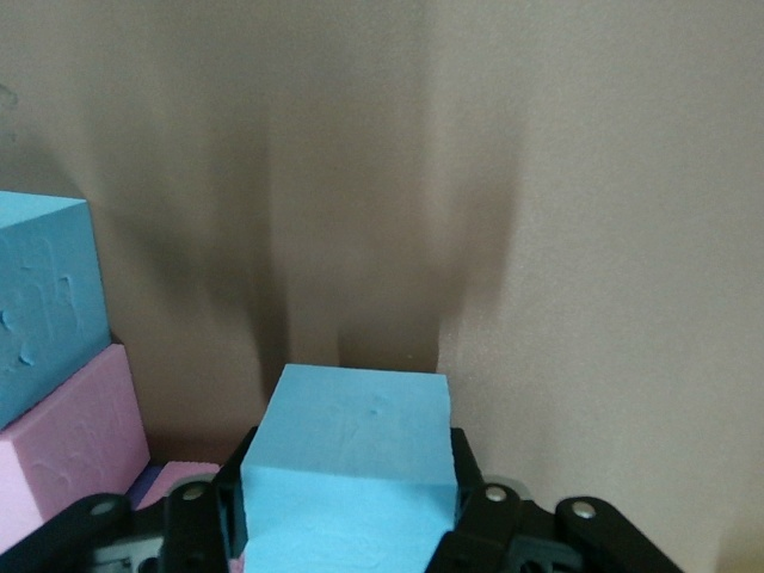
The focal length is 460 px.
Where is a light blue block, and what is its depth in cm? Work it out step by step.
Location: (54, 327)
Endpoints: (54, 197), (54, 388)
Apparent span = 388 - 197 = 191 px
True span ≈ 6.7 cm
Distance = focal length · true span / apparent span = 460 · 6.7 / 191 = 16.1 cm
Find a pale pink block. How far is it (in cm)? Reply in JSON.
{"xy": [78, 447], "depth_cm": 16.8}
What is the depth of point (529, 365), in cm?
18.4
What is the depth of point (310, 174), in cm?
16.1
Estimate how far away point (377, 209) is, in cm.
16.4
